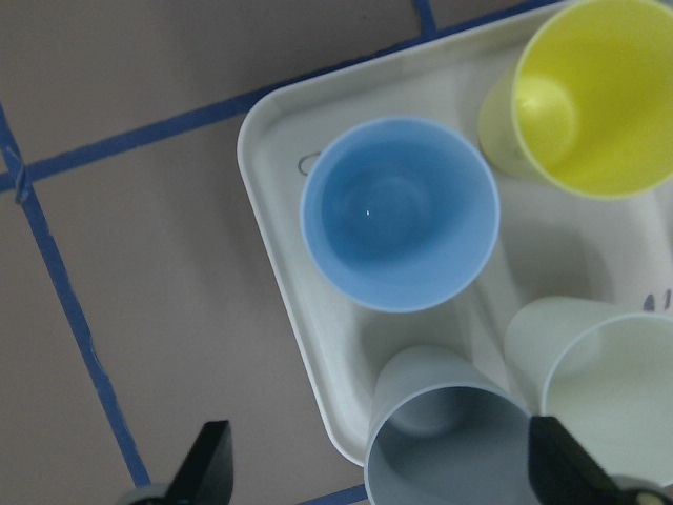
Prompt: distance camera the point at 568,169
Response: 0.240 metres.

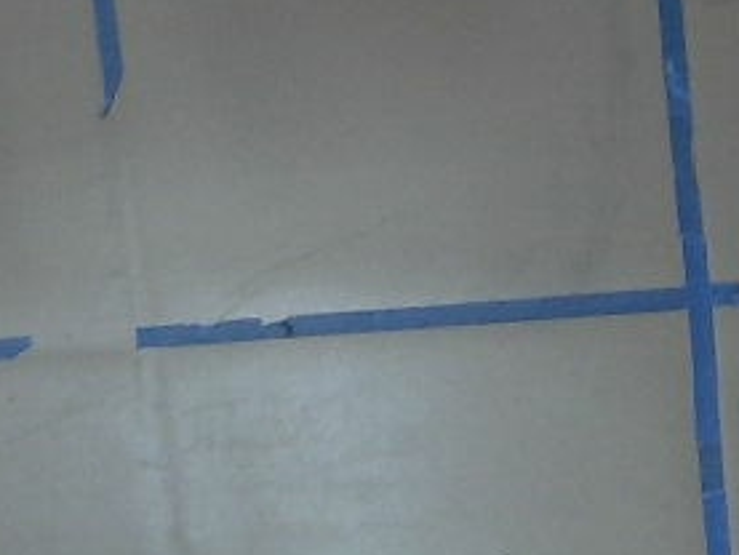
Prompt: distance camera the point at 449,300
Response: 0.529 metres.

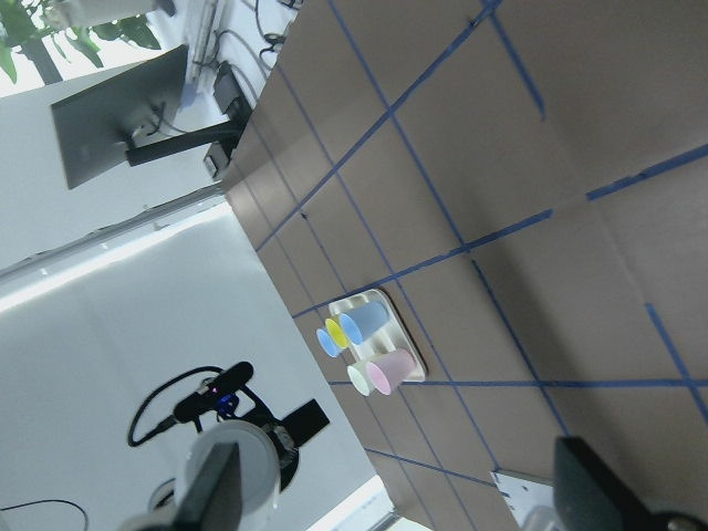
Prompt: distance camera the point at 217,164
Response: 1.531 metres.

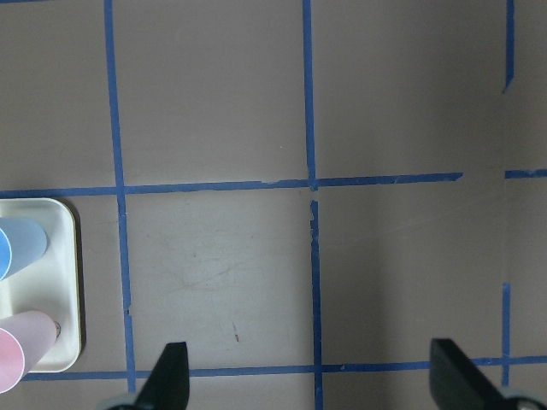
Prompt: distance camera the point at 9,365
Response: 0.429 metres.

